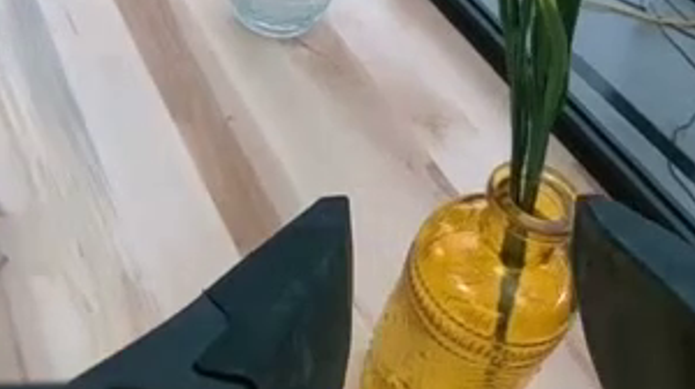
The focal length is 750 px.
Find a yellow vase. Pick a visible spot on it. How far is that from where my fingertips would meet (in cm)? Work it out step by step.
Where the fingertips would meet: at (466, 230), depth ≈ 10.9 cm
Yellow vase: at (478, 318), depth ≈ 25.0 cm
Ahead = object depth − fingertip depth = 25.0 − 10.9 = 14.1 cm
Right of the fingertips ≈ 1.8 cm
Down from the fingertips ≈ 5.4 cm
Straight-line distance = √(ahead² + right² + down²) = √(14.1² + 1.8² + 5.4²) = 15.2 cm
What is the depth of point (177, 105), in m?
0.420
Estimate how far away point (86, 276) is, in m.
0.325
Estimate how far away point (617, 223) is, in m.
0.093
